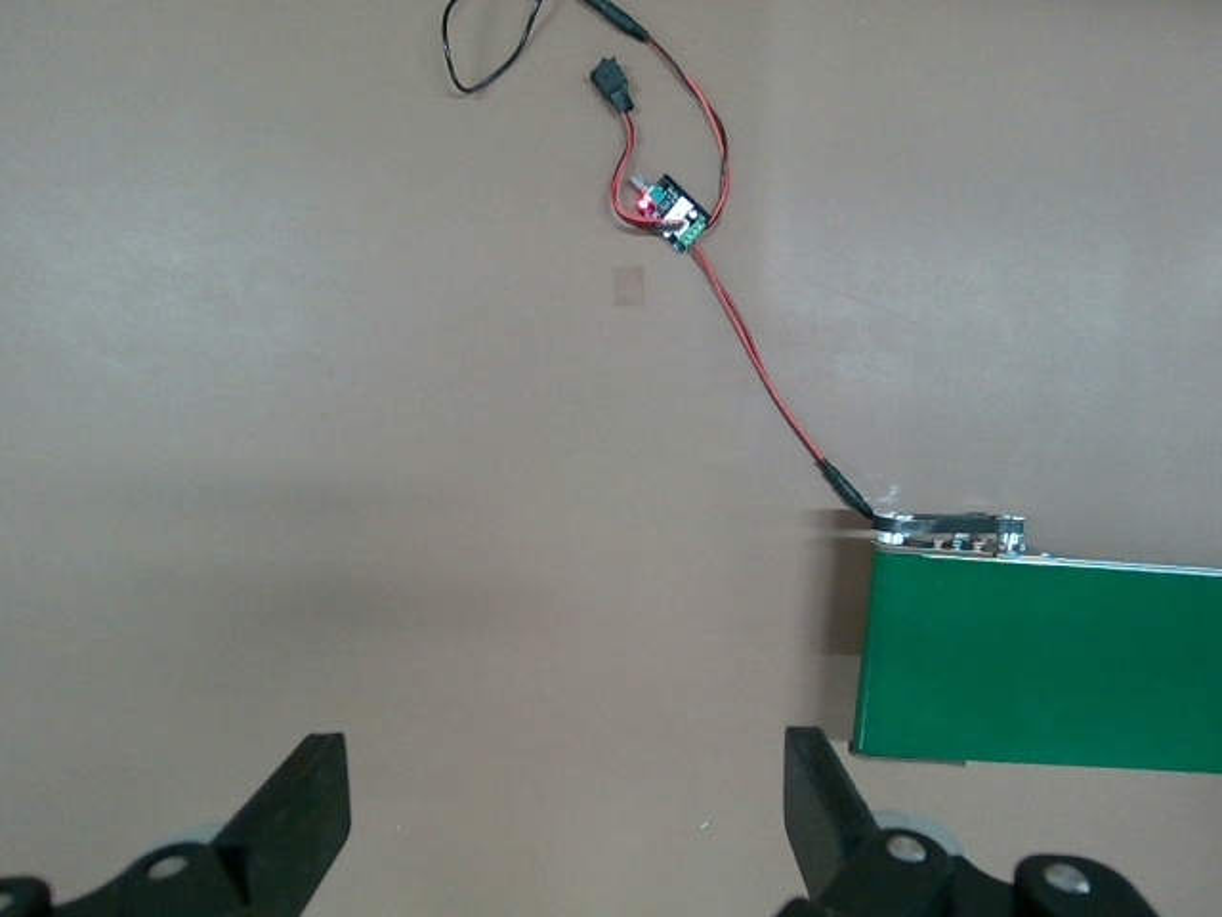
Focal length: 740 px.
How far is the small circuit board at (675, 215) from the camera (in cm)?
55.5
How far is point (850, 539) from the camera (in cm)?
58.4
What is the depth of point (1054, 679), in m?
0.523
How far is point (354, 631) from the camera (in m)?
0.584
